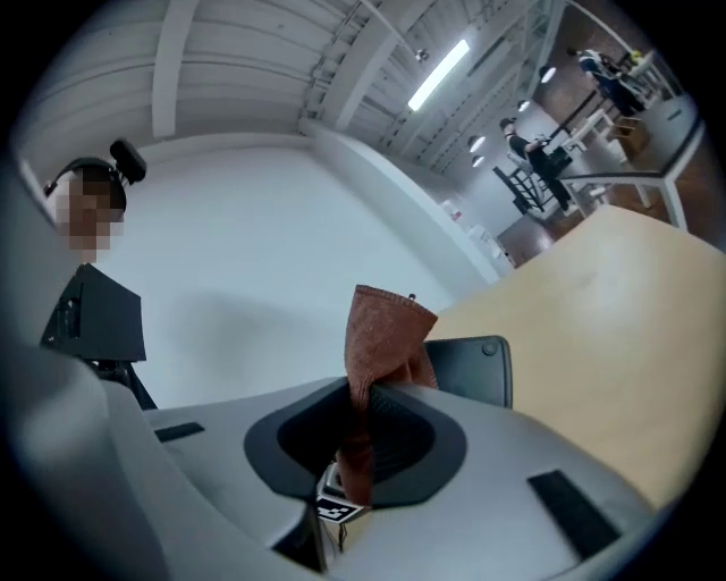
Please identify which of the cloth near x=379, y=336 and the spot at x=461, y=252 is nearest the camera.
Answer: the cloth near x=379, y=336
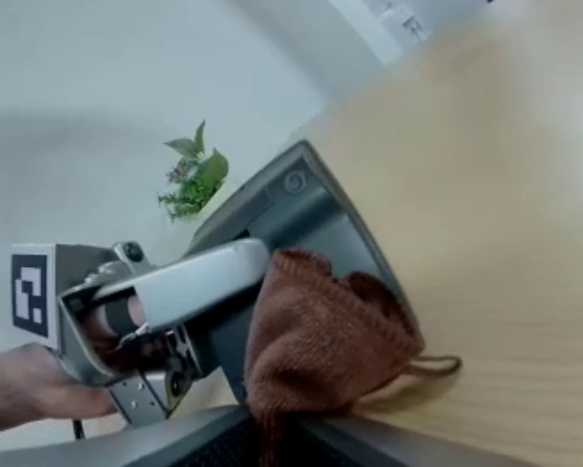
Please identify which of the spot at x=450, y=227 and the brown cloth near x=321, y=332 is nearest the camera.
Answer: the brown cloth near x=321, y=332
